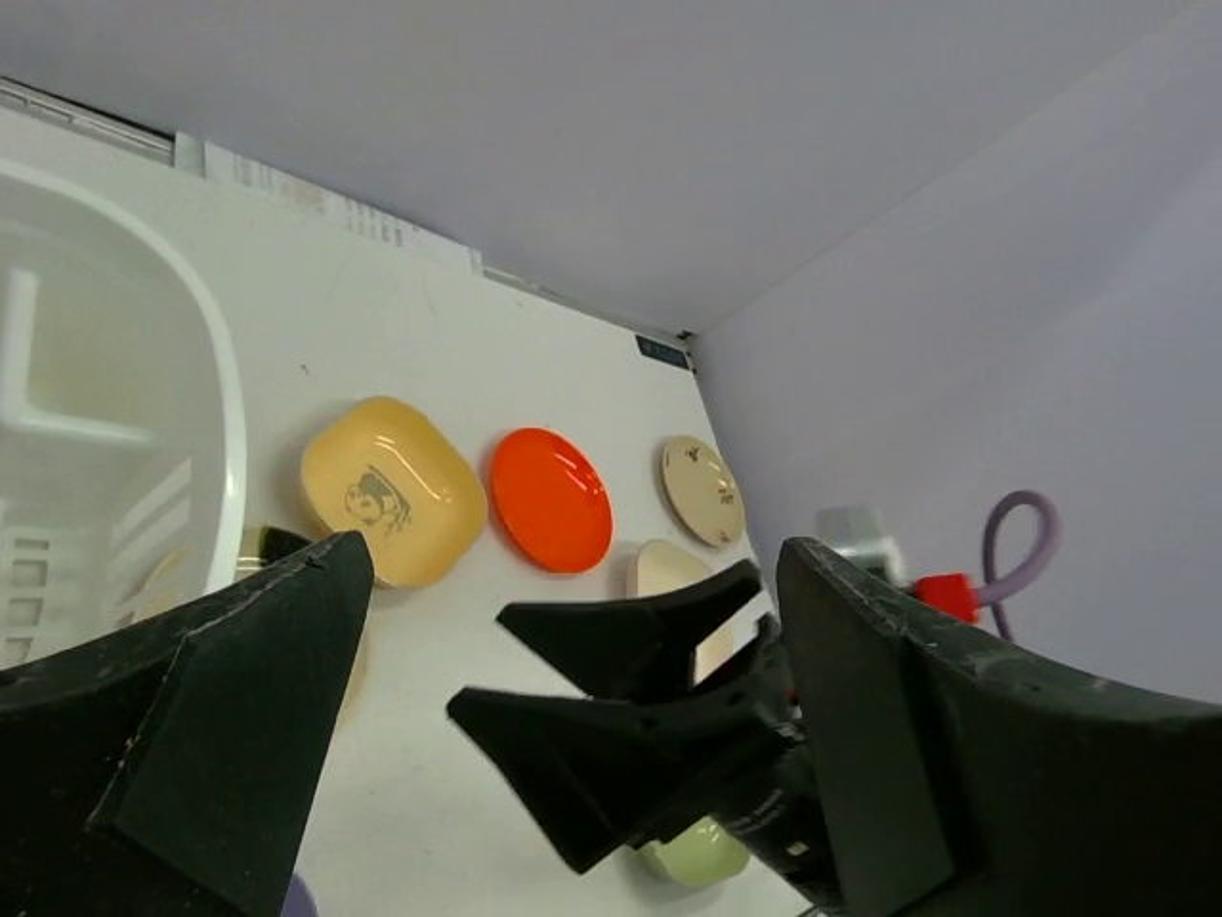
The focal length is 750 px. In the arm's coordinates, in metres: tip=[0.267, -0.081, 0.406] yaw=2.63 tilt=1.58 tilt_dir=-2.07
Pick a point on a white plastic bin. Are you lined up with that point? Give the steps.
White plastic bin: at (121, 392)
Where the gripper would land if it went straight down: (51, 861)
Gap right in the image ≈ -0.078 m, after correcting for the viewing angle (in raw pixels, the point is right of the landing spot)
Gap up in the image ≈ 0.198 m
Image right, in the arm's axes = (cos(yaw), sin(yaw)) = (cos(2.63), sin(2.63)) = (-0.872, 0.490)
Image up, in the arm's axes = (-sin(yaw), cos(yaw)) = (-0.490, -0.872)
Move = gap right · image right + gap up · image up = -0.078 · (-0.872, 0.490) + 0.198 · (-0.490, -0.872) = (-0.029, -0.211) m
Goal = tip + move = (0.267, -0.081) + (-0.029, -0.211) = (0.238, -0.292) m
Distance to move = √((-0.029)² + (-0.211)²) = 0.213 m
Lined up (within 0.02 m)? 0.213 ≥ 0.02, so no
